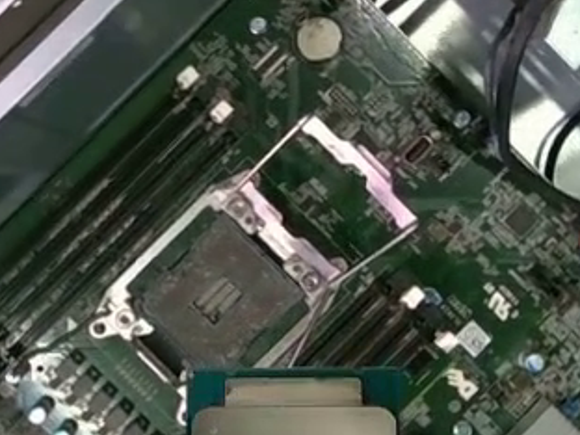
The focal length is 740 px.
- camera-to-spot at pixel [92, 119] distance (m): 0.308
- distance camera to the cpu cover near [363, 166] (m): 0.285
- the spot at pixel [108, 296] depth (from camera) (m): 0.327
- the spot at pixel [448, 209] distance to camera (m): 0.338
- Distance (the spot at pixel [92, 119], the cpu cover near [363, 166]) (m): 0.116
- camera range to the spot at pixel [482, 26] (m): 0.349
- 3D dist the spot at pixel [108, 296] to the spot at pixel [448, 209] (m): 0.157
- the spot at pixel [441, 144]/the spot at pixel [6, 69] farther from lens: spot at pixel [441, 144]
